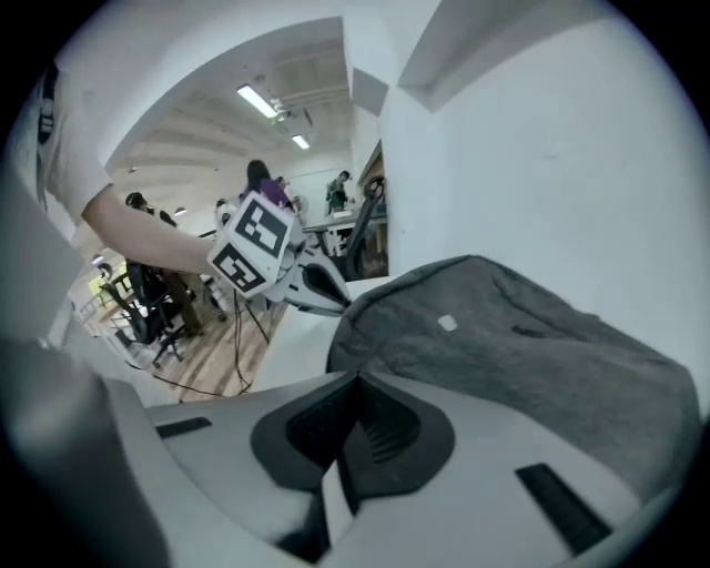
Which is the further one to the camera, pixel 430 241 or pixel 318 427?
pixel 430 241

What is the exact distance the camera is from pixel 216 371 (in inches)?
42.19

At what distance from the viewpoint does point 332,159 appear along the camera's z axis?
353.8 cm

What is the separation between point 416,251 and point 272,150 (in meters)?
5.056

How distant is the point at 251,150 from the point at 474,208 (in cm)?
575.3

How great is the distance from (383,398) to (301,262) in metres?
0.197

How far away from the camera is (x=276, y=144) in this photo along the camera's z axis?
3411mm

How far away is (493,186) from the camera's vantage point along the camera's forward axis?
377 millimetres

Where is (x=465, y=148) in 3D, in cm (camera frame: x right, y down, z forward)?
(38.8, -49.2, 43.2)

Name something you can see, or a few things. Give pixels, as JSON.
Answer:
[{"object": "backpack", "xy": [534, 344]}]

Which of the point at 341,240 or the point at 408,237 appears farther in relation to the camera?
the point at 341,240

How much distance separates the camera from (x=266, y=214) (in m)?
0.167

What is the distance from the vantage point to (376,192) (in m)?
1.032

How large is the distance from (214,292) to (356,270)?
2032 millimetres

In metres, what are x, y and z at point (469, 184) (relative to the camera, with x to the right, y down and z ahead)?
(0.406, -0.364, 0.478)

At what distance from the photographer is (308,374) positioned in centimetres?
20.2

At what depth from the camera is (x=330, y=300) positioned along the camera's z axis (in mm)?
234

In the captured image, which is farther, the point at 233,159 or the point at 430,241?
the point at 233,159
